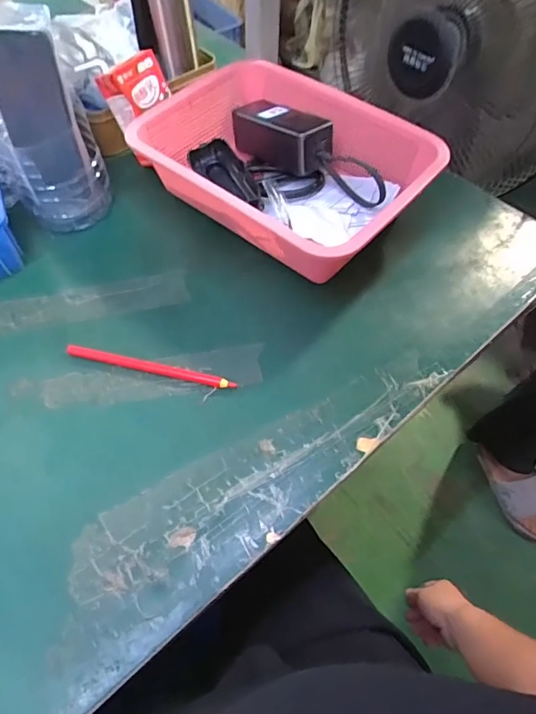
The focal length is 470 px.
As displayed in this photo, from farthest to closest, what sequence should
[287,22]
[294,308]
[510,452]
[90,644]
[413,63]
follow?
[287,22], [510,452], [413,63], [294,308], [90,644]

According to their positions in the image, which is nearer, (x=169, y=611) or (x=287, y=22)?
(x=169, y=611)

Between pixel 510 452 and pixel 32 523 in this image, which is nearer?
pixel 32 523

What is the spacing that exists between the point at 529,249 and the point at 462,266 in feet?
0.280

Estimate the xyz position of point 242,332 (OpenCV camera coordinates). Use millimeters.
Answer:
(-25, -24, 459)

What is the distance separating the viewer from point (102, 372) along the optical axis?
440 mm

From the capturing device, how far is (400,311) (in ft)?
1.549

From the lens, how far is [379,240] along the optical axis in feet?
1.687

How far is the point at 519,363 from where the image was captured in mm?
1127

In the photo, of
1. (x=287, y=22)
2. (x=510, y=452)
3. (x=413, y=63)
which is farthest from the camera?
(x=287, y=22)

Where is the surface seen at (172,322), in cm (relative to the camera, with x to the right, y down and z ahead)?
(-9.7, -3.4, 47.1)

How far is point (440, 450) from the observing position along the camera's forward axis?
1135mm

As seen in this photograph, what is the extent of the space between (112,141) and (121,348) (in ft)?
0.961

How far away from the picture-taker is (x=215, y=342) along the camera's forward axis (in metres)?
0.455

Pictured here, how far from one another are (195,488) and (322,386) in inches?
5.72

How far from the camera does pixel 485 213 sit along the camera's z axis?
54.5 cm

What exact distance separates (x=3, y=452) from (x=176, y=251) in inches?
10.18

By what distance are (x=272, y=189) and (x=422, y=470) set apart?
2.783ft

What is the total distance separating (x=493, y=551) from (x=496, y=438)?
0.815 feet

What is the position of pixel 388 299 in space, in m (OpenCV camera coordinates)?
(0.124, -0.059, 0.478)

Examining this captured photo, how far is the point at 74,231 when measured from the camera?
53.8 centimetres

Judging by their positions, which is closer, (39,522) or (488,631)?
(39,522)

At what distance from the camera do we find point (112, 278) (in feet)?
1.638
